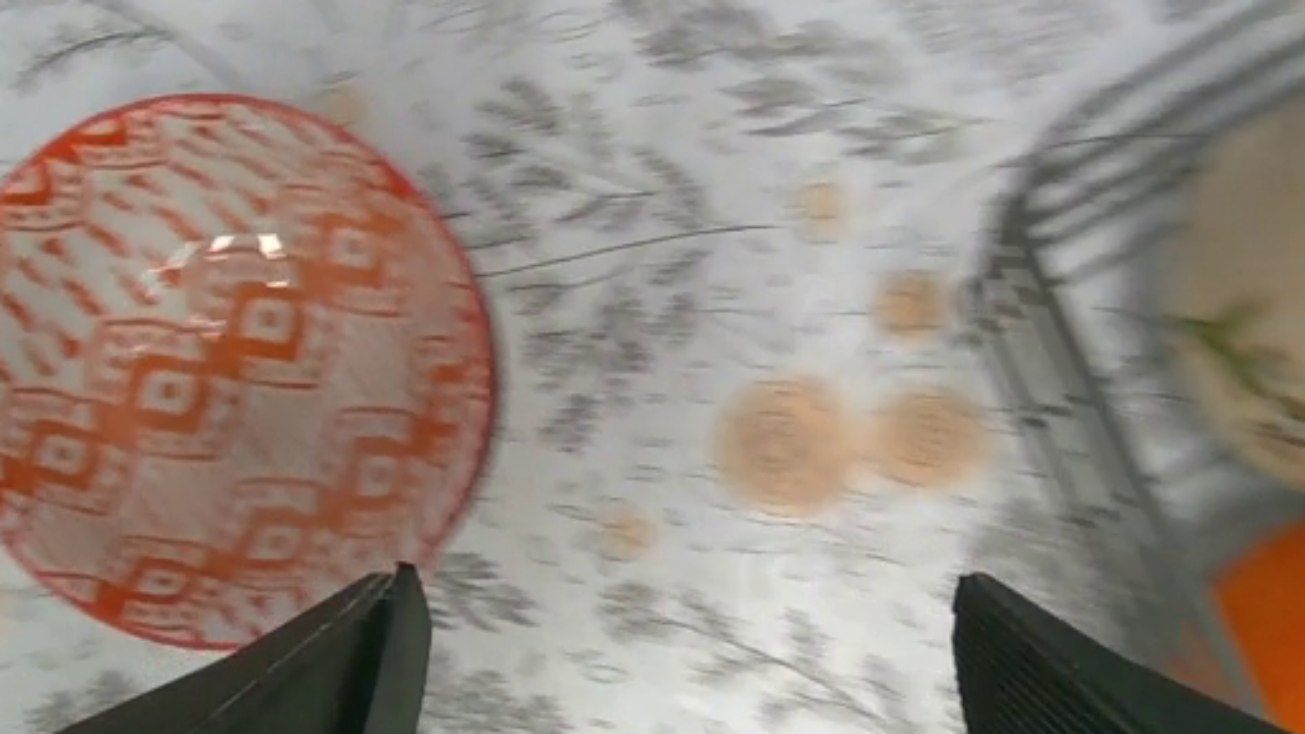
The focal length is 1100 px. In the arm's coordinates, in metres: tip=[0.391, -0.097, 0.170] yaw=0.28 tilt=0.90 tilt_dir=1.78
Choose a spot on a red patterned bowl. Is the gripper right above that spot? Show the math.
Red patterned bowl: pixel (214, 367)
Spot straight below the gripper: (643, 528)
Offset right in the image: about -0.109 m
Offset up in the image: about 0.043 m
Image right, in the arm's axes = (cos(yaw), sin(yaw)) = (cos(0.28), sin(0.28)) = (0.961, 0.276)
Image up, in the arm's axes = (-sin(yaw), cos(yaw)) = (-0.276, 0.961)
Move = offset right * image right + offset up * image up = -0.109 * (0.961, 0.276) + 0.043 * (-0.276, 0.961) = (-0.117, 0.011) m
Target = tip + move = (0.391, -0.097) + (-0.117, 0.011) = (0.274, -0.086) m
Distance to move = sqrt((-0.117)^2 + 0.011^2) = 0.118 m
Lined up (within 0.02 m)? 0.118 >= 0.02, so no
